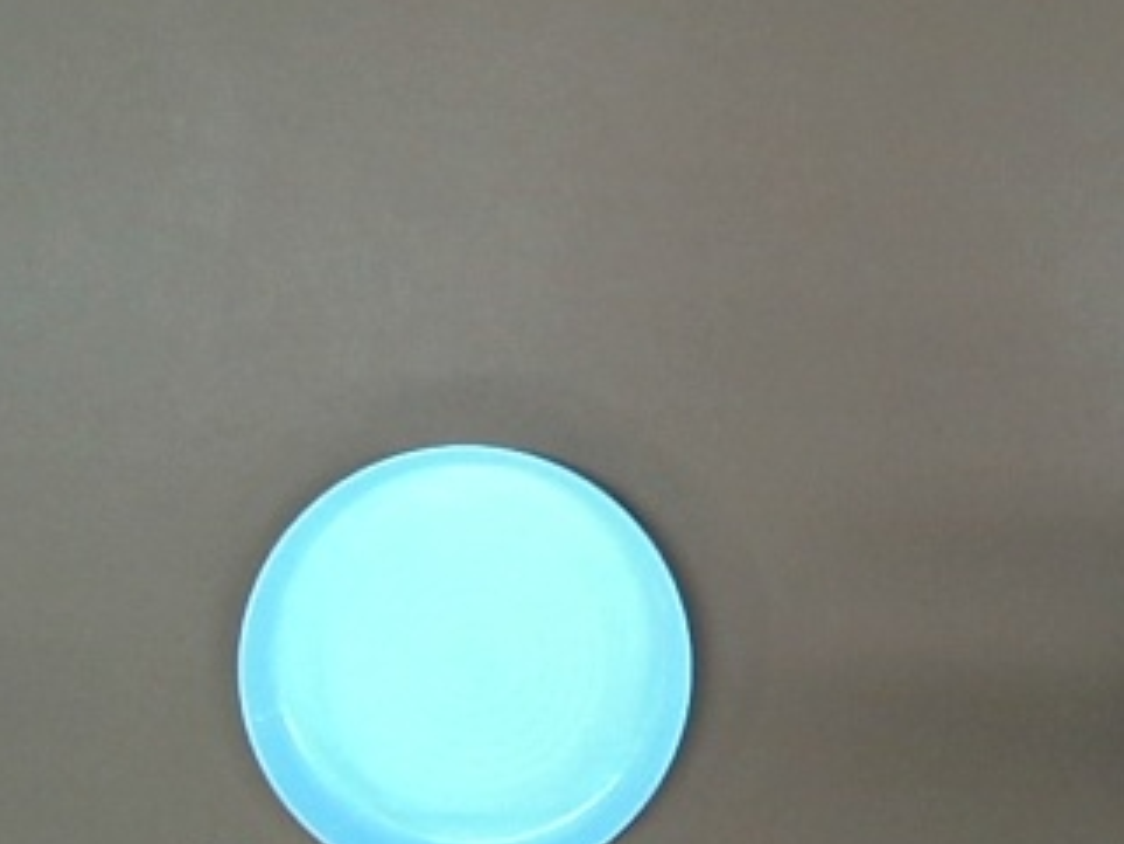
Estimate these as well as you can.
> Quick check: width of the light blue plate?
18.6 centimetres
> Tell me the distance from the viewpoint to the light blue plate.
57.3 centimetres
